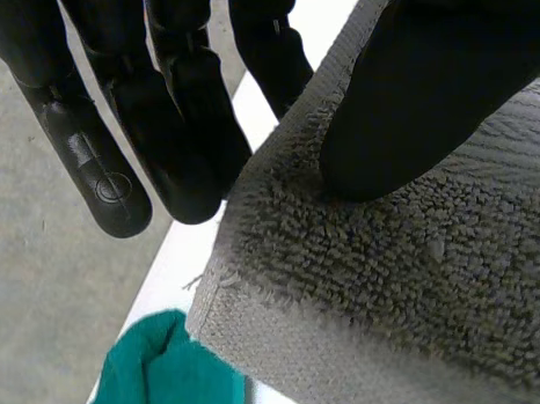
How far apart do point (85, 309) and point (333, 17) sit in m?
0.470

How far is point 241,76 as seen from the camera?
686mm

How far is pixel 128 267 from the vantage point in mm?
615

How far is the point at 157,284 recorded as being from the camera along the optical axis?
0.571 meters

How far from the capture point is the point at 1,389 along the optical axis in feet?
1.778

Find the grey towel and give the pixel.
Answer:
(475, 283)

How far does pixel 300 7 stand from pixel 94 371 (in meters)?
0.558

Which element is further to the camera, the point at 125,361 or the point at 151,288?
the point at 151,288

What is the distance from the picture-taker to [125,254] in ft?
2.012

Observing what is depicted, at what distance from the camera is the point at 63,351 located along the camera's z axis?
1.890ft

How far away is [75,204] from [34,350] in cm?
19.7

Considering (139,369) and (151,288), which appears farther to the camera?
(151,288)

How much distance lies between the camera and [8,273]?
54.3 cm

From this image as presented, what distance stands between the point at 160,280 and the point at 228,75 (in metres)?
0.318

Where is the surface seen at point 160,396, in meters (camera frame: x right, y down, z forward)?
(-0.085, 0.151, 0.339)

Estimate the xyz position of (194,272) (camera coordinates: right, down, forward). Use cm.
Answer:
(-8.2, 7.6, 48.3)

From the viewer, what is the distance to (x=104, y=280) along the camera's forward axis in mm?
600
